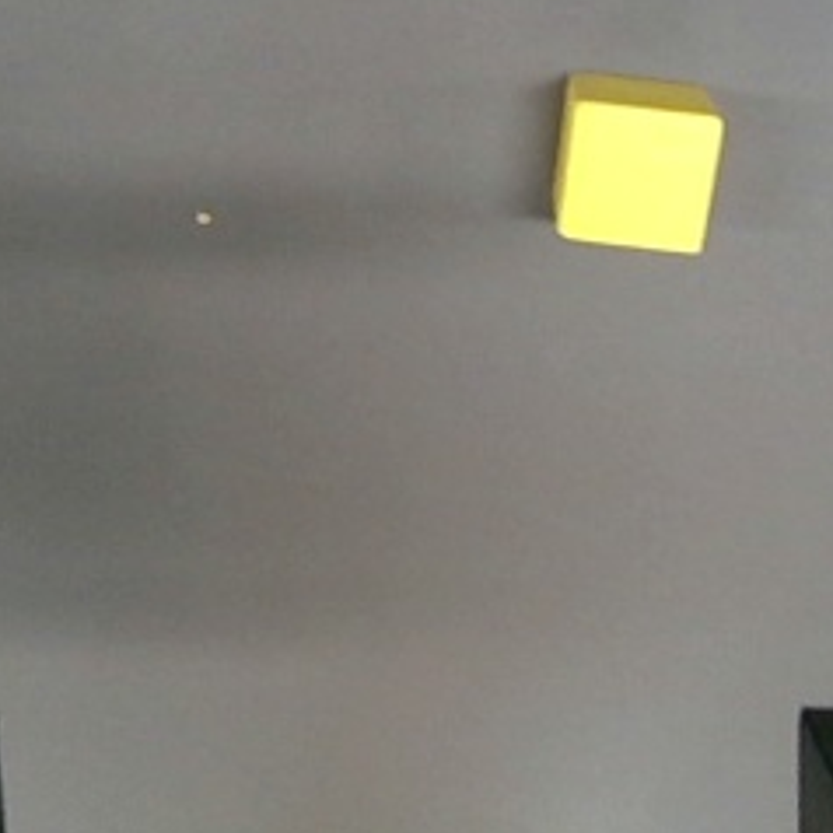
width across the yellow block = 51 mm
